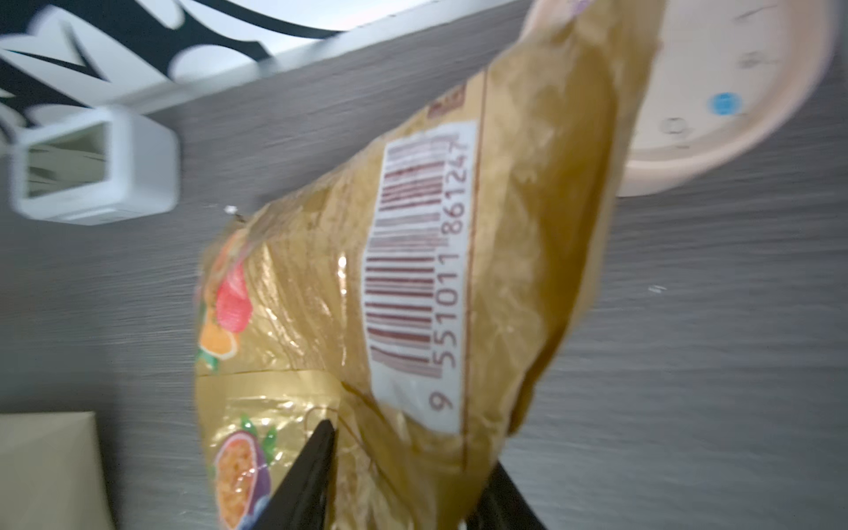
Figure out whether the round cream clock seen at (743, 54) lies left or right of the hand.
Right, that's it.

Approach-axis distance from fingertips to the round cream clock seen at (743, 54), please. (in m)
0.105 meters more.

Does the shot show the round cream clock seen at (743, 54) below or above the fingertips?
The round cream clock seen at (743, 54) appears above the fingertips in the shot.

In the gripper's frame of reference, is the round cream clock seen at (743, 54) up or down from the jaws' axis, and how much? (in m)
Shift 0.109 meters up.

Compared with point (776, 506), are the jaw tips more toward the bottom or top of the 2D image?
The jaw tips are nearer the top of the 2D image than point (776, 506).

